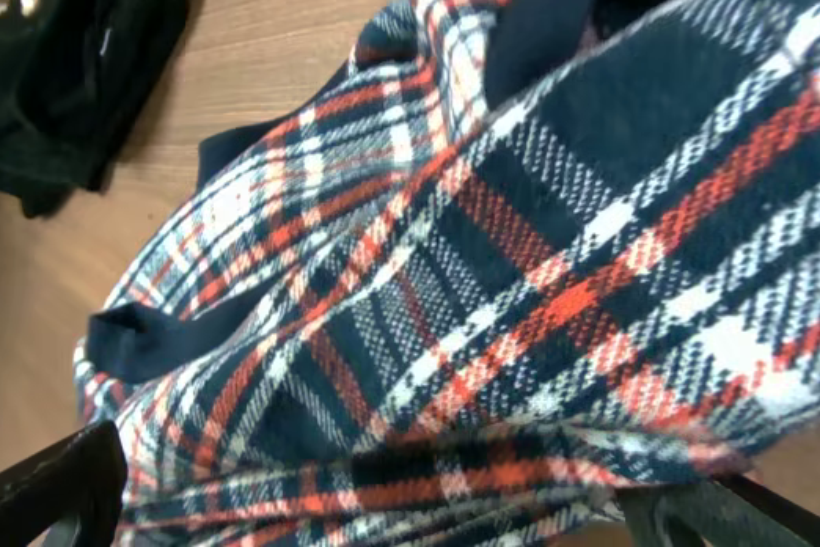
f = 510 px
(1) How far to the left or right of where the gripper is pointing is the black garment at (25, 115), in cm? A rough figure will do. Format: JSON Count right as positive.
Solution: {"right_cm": -25}
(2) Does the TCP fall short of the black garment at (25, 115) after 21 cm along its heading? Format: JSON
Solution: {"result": true}
